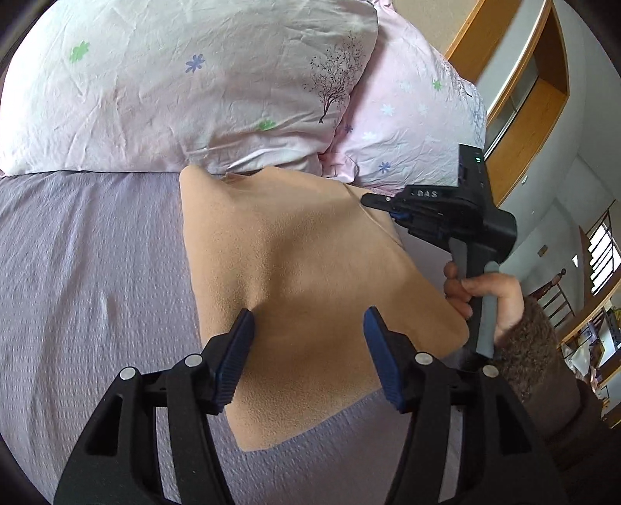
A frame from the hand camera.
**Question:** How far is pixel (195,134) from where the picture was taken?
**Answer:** Roughly 205 millimetres.

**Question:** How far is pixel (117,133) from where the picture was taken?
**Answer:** Roughly 151 millimetres.

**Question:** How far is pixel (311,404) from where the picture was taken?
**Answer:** Roughly 114 millimetres.

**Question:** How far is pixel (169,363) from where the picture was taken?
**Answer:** Roughly 133 millimetres.

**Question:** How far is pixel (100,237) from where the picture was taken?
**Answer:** Roughly 150 millimetres.

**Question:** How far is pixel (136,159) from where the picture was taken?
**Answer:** Roughly 186 millimetres.

